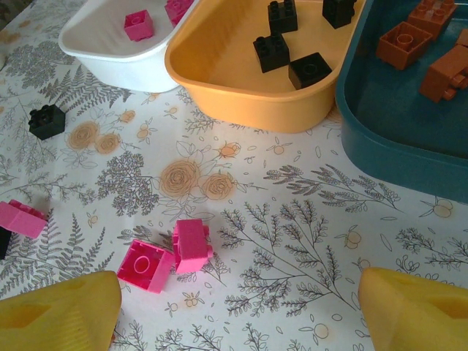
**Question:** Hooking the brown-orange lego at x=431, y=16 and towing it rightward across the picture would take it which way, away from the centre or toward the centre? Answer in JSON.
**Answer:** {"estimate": "away from the centre"}

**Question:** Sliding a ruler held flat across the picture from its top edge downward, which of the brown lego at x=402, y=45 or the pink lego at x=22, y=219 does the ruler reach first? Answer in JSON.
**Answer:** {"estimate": "the brown lego"}

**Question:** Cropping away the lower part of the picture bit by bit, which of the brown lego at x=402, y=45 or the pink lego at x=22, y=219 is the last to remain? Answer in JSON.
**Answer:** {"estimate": "the brown lego"}

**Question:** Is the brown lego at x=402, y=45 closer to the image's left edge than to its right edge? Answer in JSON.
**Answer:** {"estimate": "no"}

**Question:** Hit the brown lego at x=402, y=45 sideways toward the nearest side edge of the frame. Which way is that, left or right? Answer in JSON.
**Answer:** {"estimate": "right"}

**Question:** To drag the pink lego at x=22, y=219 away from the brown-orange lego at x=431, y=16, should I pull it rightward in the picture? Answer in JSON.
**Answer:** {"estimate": "no"}

